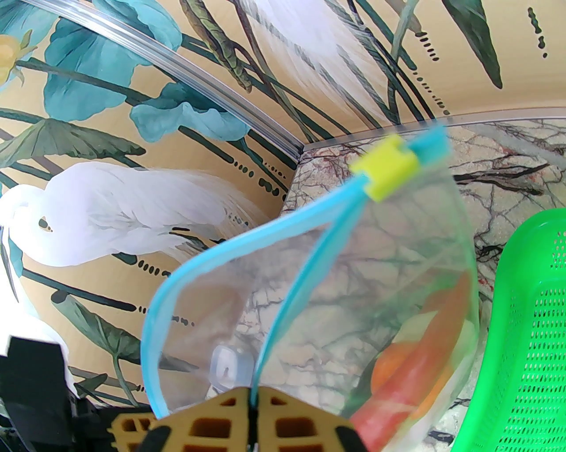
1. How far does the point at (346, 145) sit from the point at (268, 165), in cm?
Around 21.2 centimeters.
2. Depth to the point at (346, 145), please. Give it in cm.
Around 56.2 centimeters.
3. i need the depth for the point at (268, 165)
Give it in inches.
Around 27.9 inches.
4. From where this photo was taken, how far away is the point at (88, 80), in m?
Around 0.462 meters.
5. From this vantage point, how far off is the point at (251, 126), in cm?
Around 67.2 centimeters.
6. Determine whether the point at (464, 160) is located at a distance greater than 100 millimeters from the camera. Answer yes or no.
Yes.
